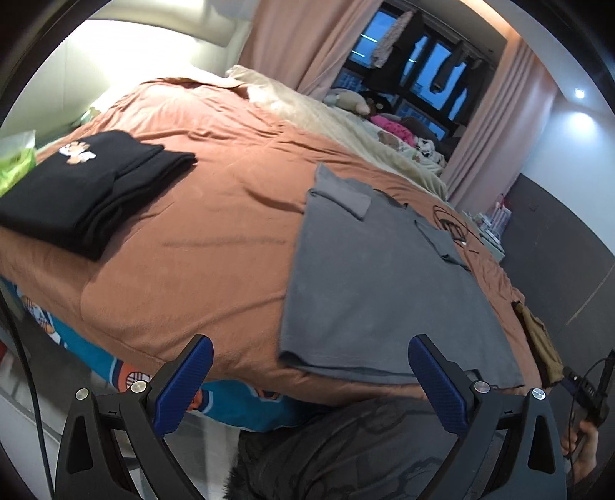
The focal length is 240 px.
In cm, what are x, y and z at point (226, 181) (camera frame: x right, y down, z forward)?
(-15.6, -16.3, 41.5)

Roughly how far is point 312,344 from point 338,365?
0.111 ft

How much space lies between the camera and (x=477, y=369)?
0.938 feet

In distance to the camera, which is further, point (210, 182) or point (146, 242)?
point (210, 182)

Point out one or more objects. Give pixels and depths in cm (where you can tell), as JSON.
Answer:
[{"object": "grey T-shirt", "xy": [380, 292], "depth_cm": 33.8}, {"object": "folded black garment", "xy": [84, 189]}, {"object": "rust-brown bedspread", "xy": [191, 246], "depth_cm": 25.5}, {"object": "folded mustard garment", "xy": [542, 346]}]

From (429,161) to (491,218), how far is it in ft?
2.277

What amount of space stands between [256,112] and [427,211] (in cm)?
83.8

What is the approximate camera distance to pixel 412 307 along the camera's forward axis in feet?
1.130

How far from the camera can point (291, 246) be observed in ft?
1.114

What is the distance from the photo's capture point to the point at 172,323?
0.595 ft

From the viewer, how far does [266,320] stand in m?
0.229

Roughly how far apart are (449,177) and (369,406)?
1.775 meters

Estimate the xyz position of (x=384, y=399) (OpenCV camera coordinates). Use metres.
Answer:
(0.083, 0.144, 0.220)

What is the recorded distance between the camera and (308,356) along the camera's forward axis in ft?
0.692

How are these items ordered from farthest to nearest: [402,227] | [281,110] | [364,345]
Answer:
1. [281,110]
2. [402,227]
3. [364,345]

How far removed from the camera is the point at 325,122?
102.1cm

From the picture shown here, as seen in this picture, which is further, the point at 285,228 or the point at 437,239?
the point at 437,239

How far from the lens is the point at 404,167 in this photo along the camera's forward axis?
120.6 cm
